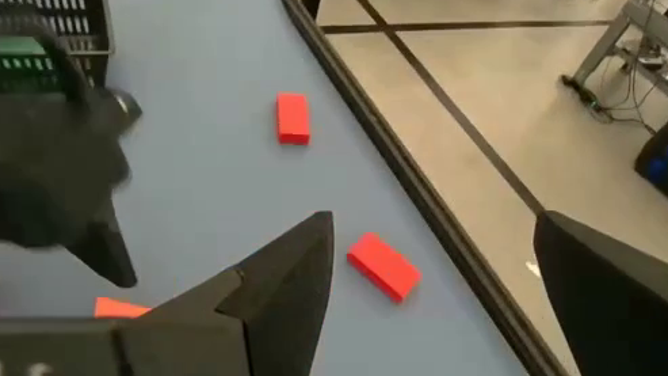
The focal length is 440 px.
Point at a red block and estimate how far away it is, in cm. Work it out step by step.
Location: (385, 266)
Edges: (357, 243), (411, 289)
Apparent size = sqrt((411 - 357)^2 + (289 - 243)^2) = 71 px
True size ≈ 5.8 cm
Distance = focal length * true size / apparent size = 440 * 5.8 / 71 = 35.9 cm
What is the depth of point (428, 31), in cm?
240.1
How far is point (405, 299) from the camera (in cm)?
36.1
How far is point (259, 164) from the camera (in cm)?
40.5
